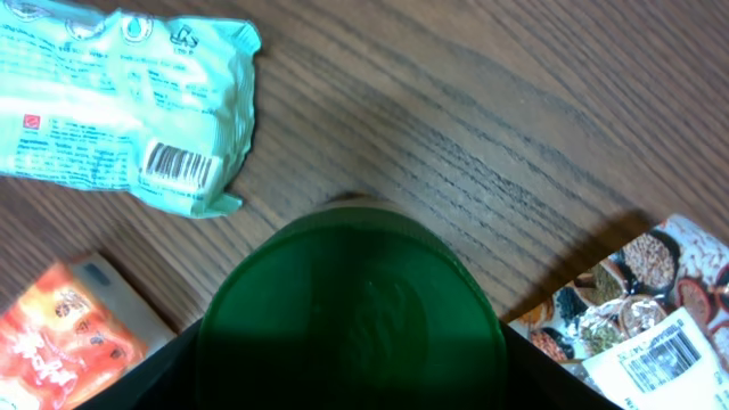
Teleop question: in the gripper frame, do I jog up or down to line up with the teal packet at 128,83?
To aim directly at the teal packet at 128,83, the end effector must shift, in its own frame, up.
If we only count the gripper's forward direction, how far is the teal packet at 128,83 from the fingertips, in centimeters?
For the fingertips to be even with the teal packet at 128,83, the arm must advance 6.4cm.
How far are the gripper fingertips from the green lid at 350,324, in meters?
The distance separating the green lid at 350,324 from the fingertips is 0.028m.
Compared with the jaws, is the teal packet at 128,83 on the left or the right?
To line up with the teal packet at 128,83, the gripper must shift left.
